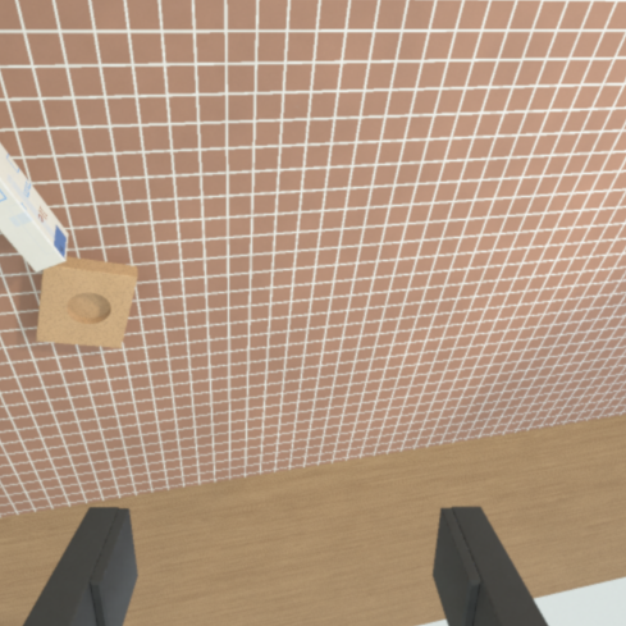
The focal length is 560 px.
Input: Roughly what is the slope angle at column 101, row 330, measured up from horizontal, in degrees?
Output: around 0°
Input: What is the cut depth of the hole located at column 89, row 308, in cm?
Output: around 0.6 cm
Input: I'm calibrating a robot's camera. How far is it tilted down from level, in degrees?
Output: around 44°
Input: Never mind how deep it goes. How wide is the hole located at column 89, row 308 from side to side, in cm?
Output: around 2.7 cm
